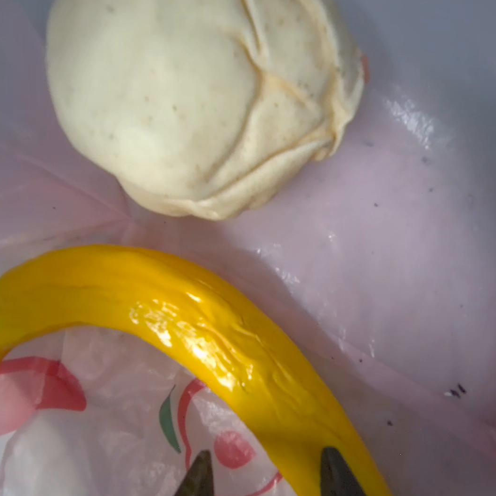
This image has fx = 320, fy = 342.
1. which direction does the yellow banana seen at (x=142, y=292) have to move sideways to be centered in the pic?
(A) left
(B) right
B
2. down or up in the image to bring the gripper closer to the yellow banana seen at (x=142, y=292)?
(A) down
(B) up
B
